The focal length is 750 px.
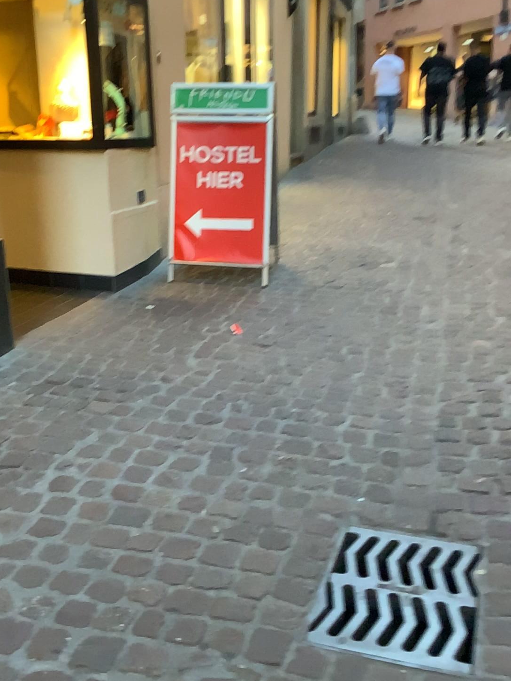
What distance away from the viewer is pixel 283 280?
4375mm

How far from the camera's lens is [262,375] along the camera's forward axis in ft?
10.1

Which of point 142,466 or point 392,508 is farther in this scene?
point 142,466

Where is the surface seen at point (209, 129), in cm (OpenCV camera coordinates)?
(-28, -127, 444)

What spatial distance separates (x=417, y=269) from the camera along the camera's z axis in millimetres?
4477

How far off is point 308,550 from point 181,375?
1.24 metres

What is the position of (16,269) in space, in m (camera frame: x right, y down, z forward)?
(-1.42, -0.42, 4.41)

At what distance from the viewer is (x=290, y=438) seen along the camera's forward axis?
8.45 ft

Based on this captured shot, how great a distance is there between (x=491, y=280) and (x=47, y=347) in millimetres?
2444

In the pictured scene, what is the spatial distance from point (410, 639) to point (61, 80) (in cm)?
365

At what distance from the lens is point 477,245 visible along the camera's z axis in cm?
495

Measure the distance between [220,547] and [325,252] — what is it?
10.5ft

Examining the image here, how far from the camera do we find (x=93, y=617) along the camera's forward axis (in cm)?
174

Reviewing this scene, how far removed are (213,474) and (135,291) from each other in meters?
2.09

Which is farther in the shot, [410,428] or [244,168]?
[244,168]

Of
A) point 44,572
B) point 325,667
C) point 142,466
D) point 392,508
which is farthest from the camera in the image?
point 142,466

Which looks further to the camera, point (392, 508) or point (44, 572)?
point (392, 508)

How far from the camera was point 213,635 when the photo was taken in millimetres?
1688

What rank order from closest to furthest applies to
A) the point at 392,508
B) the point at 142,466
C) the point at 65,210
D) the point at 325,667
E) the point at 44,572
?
1. the point at 325,667
2. the point at 44,572
3. the point at 392,508
4. the point at 142,466
5. the point at 65,210

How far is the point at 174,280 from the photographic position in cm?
442

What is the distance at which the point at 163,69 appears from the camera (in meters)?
4.55

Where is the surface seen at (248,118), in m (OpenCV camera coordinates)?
(-0.04, -1.32, 4.38)

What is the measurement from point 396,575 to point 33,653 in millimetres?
872
